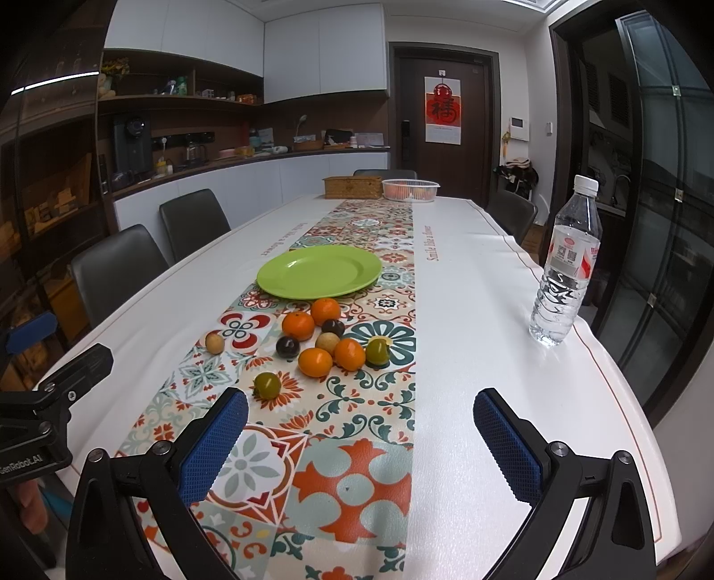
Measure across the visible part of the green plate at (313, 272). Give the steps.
Physical size ≈ 21.7 cm
Edges: (256, 281), (380, 263)
Size in the image = sqrt((380 - 256)^2 + (281 - 263)^2) = 125 px
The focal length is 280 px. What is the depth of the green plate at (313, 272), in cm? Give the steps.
Distance from the camera = focal length * physical size / size in the image = 280 * 21.7 / 125 = 48.6 cm
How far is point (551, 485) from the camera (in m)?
0.047
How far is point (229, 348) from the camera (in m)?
0.322
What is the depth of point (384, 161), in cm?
190.7
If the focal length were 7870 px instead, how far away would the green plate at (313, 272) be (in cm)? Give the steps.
Distance from the camera = focal length * physical size / size in the image = 7870 * 21.7 / 125 = 1366.2 cm
